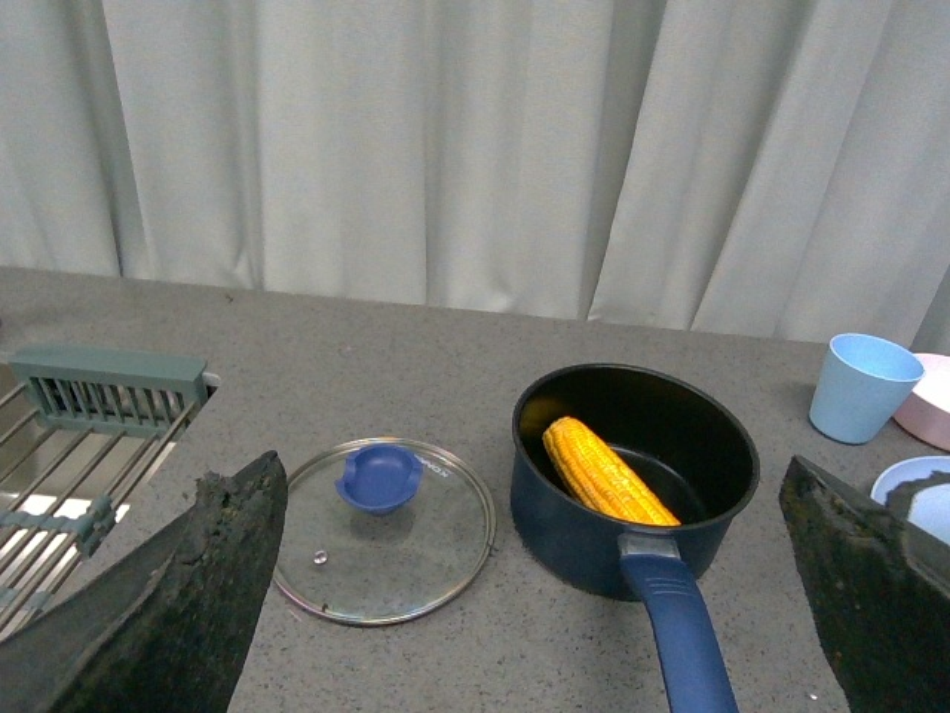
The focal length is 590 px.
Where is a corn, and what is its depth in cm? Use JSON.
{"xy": [601, 482], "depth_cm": 40.7}
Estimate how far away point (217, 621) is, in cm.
7.7
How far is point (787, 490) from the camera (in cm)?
9.7
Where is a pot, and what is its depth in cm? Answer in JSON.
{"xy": [677, 437], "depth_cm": 47.8}
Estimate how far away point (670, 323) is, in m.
0.72
